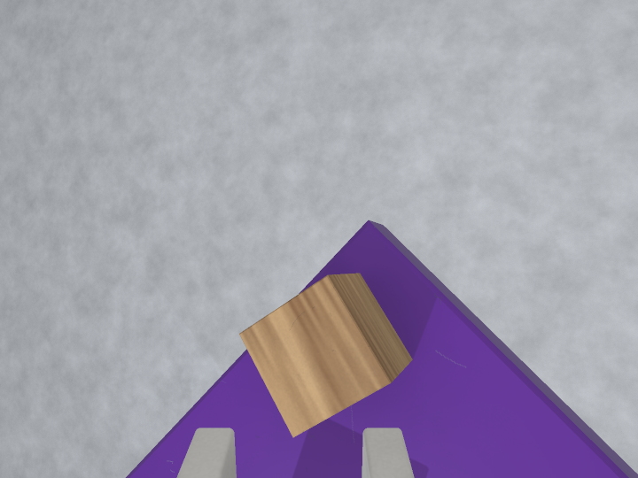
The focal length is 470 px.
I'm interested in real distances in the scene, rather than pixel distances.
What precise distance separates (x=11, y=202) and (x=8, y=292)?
0.238 meters

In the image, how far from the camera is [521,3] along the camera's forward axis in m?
0.825

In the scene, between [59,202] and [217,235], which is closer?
[217,235]

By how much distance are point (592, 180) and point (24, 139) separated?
132.0cm

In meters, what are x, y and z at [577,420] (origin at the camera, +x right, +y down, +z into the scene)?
(0.093, 0.065, 0.171)

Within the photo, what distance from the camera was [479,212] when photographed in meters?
0.832

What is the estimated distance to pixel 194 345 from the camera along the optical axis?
1028 mm

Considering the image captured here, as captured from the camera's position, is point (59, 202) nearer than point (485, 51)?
No

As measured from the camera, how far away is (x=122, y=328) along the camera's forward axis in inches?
43.32

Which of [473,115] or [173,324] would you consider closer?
[473,115]

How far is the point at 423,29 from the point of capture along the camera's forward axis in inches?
34.84

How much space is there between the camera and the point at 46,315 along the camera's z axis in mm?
1188

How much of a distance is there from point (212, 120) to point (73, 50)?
471 mm

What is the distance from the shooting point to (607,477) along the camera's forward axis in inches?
6.04

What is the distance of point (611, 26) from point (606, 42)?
0.083 feet

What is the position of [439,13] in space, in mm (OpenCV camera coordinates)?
(222, -416, 876)

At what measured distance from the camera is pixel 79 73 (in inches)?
46.87
